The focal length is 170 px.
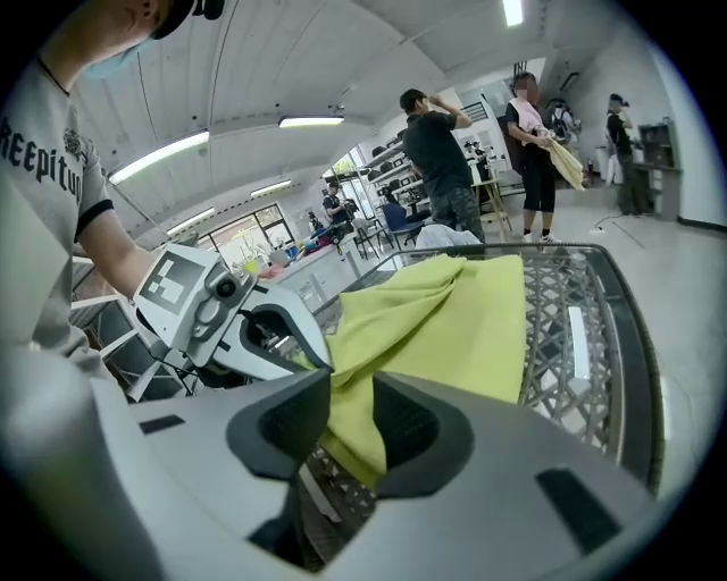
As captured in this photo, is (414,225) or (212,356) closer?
(212,356)

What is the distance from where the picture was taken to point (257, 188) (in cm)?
376.5

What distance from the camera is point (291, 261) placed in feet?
2.685

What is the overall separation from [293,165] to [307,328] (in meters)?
4.996

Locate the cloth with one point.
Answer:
(454, 318)

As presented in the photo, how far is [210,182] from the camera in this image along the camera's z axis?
7.825 feet

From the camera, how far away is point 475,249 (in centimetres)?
39.1

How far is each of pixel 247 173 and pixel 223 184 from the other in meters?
0.571

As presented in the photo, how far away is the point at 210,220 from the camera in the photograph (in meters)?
3.829

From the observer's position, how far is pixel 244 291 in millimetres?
146

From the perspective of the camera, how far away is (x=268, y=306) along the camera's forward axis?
0.148 m

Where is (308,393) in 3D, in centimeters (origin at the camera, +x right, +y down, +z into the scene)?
(-2.5, 5.6, 8.3)

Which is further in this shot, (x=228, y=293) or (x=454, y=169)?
(x=454, y=169)

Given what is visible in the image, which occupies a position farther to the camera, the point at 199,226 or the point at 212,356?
the point at 199,226

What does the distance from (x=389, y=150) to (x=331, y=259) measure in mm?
3418

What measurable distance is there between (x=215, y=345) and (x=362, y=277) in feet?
1.485

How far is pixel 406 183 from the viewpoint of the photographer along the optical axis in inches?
123.92

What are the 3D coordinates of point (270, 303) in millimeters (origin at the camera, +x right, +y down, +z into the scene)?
(-76, 13, 148)
